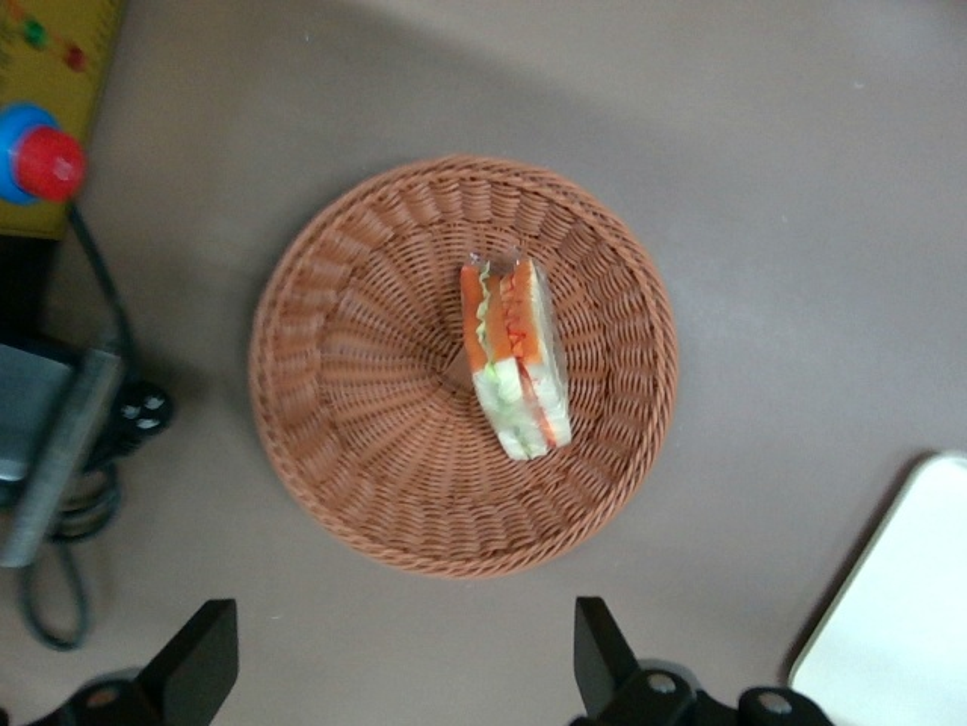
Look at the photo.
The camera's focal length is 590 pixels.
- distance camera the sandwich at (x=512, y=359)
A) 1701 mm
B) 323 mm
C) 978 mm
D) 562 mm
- B
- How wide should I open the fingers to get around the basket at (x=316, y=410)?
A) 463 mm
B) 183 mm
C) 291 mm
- C
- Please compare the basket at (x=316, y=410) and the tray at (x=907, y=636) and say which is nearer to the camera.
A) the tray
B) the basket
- B
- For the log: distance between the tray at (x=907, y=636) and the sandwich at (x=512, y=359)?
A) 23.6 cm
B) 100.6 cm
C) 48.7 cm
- C
